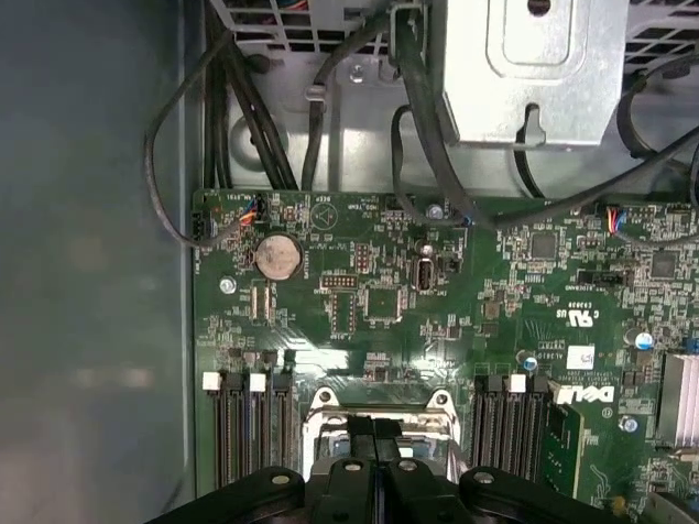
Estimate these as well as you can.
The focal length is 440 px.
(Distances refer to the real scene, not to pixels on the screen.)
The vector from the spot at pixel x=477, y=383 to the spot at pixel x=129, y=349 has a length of 15cm.
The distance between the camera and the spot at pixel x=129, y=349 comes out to 15cm.
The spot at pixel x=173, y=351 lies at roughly 19cm from the camera.
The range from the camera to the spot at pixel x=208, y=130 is 21cm.
